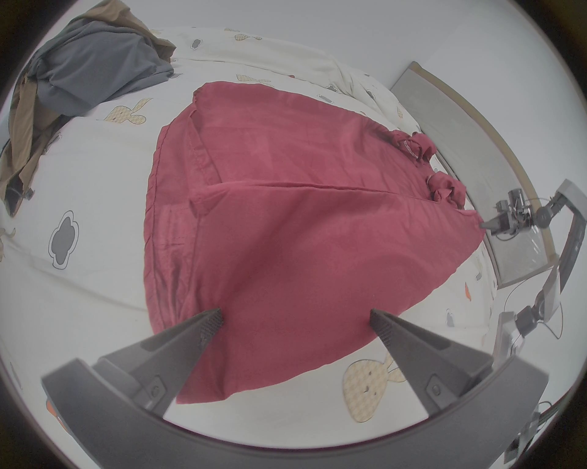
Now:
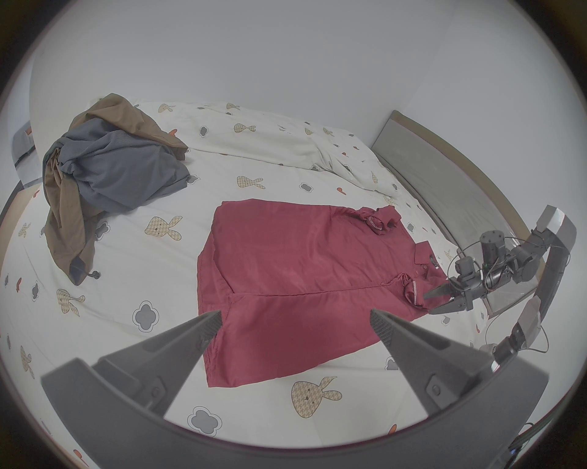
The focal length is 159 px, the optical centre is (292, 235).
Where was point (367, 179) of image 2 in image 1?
[392, 112]
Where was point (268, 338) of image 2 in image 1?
[298, 273]
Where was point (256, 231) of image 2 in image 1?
[265, 112]
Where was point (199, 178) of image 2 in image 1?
[185, 74]
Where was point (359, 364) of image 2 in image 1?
[424, 320]
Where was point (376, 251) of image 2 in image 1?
[414, 179]
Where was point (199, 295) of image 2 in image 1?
[153, 188]
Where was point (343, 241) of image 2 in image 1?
[380, 156]
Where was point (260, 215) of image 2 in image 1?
[271, 100]
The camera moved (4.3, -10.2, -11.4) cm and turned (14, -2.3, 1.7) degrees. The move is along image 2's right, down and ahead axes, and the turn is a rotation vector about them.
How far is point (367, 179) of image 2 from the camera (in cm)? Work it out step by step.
In image 1: (392, 112)
Lens distortion: too large to triangulate
Depth by eye ≈ 60.9 cm
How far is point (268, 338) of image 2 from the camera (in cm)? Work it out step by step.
In image 1: (298, 273)
Lens distortion: too large to triangulate
Depth by eye ≈ 19.9 cm
